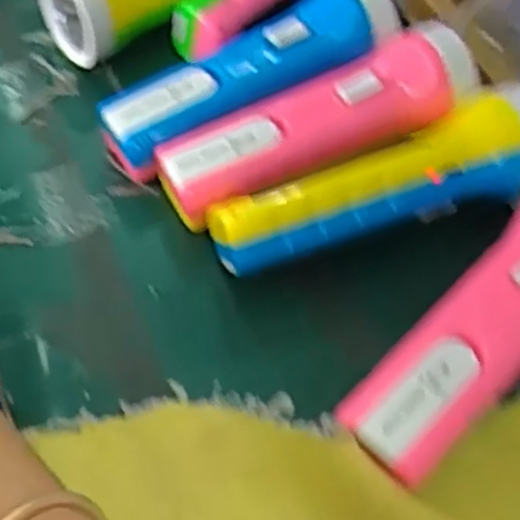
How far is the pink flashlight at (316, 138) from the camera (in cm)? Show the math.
Edge pixels: (167, 197), (470, 52)
Actual span ≈ 17.0 cm
Span in pixels = √((470 − 167)² + (197 − 52)²) = 336 px
Focal length ≈ 740 px
Distance = focal length × actual span ÷ span in pixels = 740 × 17.0 ÷ 336 = 37.4 cm
